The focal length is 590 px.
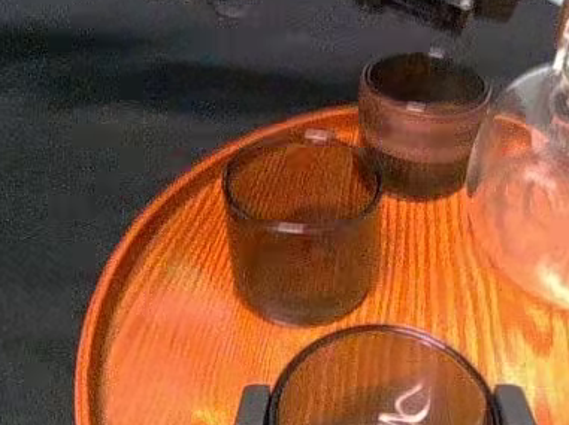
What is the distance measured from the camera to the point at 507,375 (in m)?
0.233

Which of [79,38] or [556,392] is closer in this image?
[556,392]

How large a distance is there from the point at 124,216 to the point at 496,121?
19.6cm

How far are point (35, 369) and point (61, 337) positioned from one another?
0.017 m

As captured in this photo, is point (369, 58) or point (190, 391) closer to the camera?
point (190, 391)

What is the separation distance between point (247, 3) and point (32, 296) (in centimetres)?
36.2

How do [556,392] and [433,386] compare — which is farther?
[556,392]

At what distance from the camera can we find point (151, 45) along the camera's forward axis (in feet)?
1.585

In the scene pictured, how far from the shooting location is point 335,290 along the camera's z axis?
0.248m

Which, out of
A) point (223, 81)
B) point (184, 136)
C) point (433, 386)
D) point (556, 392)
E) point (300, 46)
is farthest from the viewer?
point (300, 46)

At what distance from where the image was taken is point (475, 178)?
0.894 ft

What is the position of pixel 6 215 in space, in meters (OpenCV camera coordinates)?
(-0.143, 0.002, 0.327)

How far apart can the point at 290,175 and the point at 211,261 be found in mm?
57

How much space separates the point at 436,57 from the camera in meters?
0.332

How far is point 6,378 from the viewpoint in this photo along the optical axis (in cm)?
24.8

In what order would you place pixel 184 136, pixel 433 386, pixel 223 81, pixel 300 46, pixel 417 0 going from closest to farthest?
pixel 433 386 → pixel 417 0 → pixel 184 136 → pixel 223 81 → pixel 300 46

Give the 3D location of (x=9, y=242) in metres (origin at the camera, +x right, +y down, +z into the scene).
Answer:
(-0.135, 0.015, 0.310)

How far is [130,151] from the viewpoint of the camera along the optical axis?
371 mm

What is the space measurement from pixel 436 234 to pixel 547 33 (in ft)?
1.027

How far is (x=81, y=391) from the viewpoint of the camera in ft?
0.725

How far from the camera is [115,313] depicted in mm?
264

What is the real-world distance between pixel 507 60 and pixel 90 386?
39.7 cm

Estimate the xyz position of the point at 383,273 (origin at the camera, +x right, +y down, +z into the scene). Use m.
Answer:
(0.048, 0.030, 0.281)
